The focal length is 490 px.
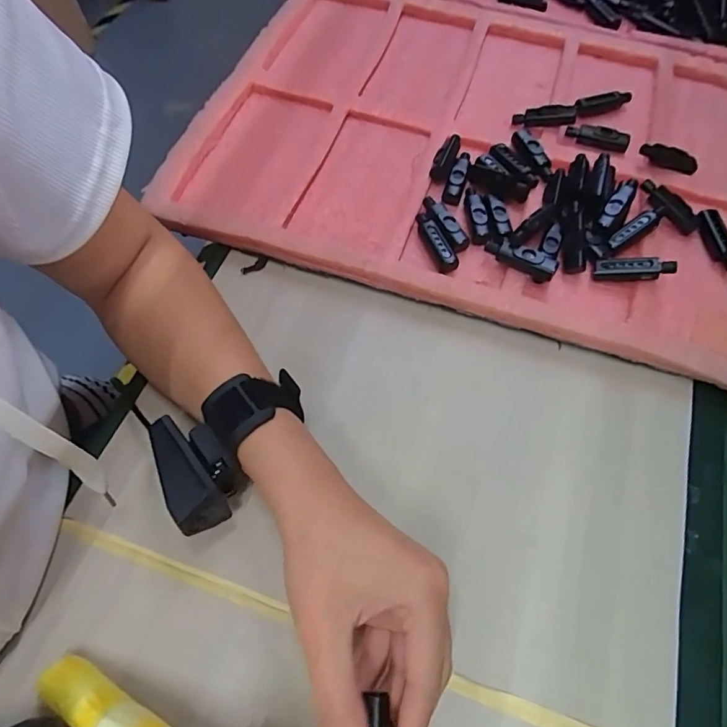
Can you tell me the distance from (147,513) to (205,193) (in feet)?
0.848

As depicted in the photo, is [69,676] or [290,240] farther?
[290,240]

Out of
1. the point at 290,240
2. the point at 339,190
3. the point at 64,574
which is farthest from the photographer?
the point at 339,190

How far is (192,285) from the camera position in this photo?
0.321 meters

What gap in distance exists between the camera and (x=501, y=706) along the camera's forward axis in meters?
0.260

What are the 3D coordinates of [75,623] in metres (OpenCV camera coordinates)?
(-0.162, 0.147, 0.279)

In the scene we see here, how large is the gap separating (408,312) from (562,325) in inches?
4.49

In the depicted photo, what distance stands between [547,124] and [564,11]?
0.202 metres

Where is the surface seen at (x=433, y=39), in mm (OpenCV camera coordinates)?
(74, -335, 515)

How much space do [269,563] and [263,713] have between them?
76 millimetres

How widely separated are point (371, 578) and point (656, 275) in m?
0.303

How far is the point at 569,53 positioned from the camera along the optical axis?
0.512 metres

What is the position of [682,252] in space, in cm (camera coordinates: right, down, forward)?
(26.0, -9.0, 39.2)

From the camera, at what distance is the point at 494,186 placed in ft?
1.325

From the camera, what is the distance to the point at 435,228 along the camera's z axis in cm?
38.6

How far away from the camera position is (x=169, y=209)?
399 mm

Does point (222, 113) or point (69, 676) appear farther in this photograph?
point (222, 113)

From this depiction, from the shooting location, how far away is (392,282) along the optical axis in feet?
1.219

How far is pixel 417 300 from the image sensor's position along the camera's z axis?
381 mm

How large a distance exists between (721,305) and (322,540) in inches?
13.89

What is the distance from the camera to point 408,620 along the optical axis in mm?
219

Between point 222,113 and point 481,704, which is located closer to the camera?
point 481,704

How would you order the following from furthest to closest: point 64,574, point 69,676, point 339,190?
point 339,190 → point 64,574 → point 69,676
